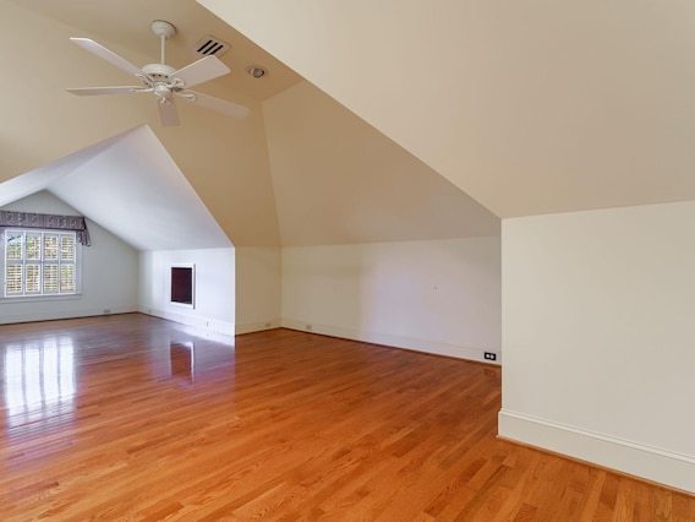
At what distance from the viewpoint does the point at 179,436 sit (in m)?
2.45

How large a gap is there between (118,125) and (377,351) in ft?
13.1

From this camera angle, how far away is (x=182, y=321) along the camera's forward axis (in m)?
7.10

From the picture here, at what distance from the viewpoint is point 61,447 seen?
7.44 feet

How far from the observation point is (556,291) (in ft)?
7.74

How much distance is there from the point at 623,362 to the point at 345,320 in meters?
3.98

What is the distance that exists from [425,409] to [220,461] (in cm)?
161

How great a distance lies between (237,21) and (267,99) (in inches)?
88.3

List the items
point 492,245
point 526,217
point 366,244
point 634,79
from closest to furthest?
point 634,79 → point 526,217 → point 492,245 → point 366,244

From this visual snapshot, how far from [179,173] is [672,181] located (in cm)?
456

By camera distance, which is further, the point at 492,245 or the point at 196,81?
the point at 492,245

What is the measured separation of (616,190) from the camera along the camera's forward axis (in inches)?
81.4

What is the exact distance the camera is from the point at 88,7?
8.95 ft

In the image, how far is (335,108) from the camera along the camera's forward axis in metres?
3.67

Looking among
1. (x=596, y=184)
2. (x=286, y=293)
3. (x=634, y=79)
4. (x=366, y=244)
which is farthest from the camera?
(x=286, y=293)

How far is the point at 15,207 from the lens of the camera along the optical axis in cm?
690

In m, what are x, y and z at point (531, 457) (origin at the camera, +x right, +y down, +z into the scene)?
(1.12, 1.21, 2.28)

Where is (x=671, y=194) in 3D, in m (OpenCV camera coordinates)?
(1.69, -0.35, 1.97)

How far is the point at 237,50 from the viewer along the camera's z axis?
10.4 ft

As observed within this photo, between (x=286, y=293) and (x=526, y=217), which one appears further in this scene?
(x=286, y=293)

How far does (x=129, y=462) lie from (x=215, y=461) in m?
0.51

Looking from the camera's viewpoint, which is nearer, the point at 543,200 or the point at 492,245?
the point at 543,200

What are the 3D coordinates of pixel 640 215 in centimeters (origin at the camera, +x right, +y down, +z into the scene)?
(164, -26, 211)
